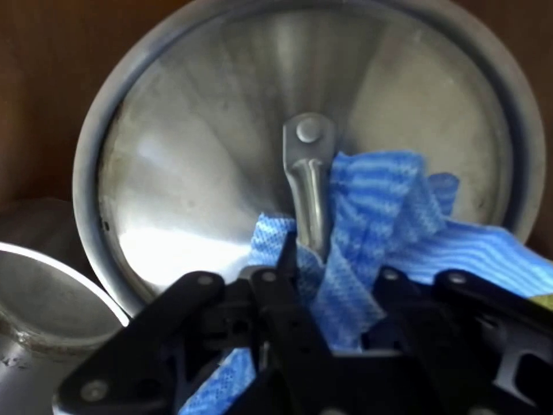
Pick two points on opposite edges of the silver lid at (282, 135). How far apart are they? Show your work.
Physical size ≈ 18.6 cm
Opposite edges: (73, 174), (531, 89)
Size in the image = √((531 - 73)² + (174 - 89)²) = 466 px
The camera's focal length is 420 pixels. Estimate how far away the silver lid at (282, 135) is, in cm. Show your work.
Depth = focal length × physical size / size in the image = 420 × 18.6 / 466 = 16.8 cm
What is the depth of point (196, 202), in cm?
18.5
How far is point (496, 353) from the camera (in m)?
0.111
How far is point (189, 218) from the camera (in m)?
0.189
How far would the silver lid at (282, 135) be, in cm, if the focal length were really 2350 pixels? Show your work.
Depth = focal length × physical size / size in the image = 2350 × 18.6 / 466 = 93.8 cm
